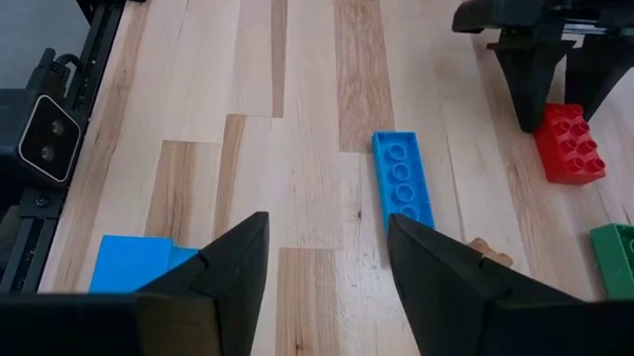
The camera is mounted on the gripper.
If this image were projected onto a thin screen and watched from behind the screen, would the red block at [574, 165] appear to the right or left of the blue block at [400, 177]?
left

When the red block at [574, 165] and the blue block at [400, 177] are slid together sideways, which edge of the red block at [574, 165] makes contact, left or right?
left

